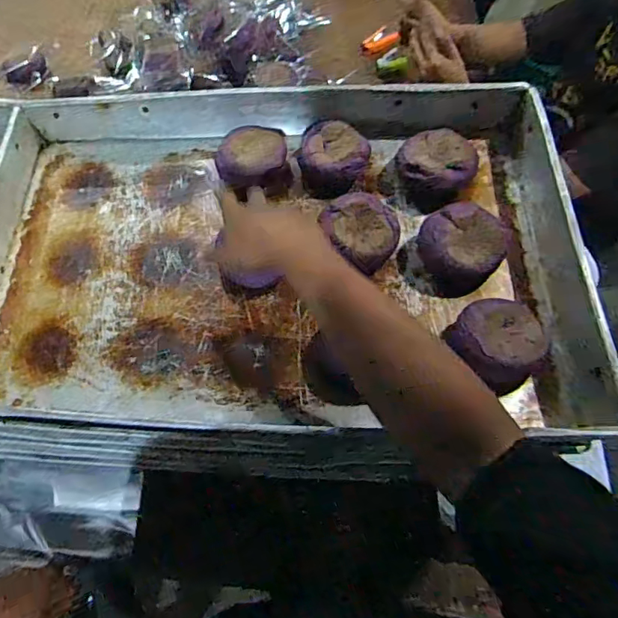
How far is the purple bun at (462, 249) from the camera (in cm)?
53.3
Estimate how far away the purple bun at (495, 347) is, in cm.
48.0
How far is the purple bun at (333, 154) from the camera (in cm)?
60.8
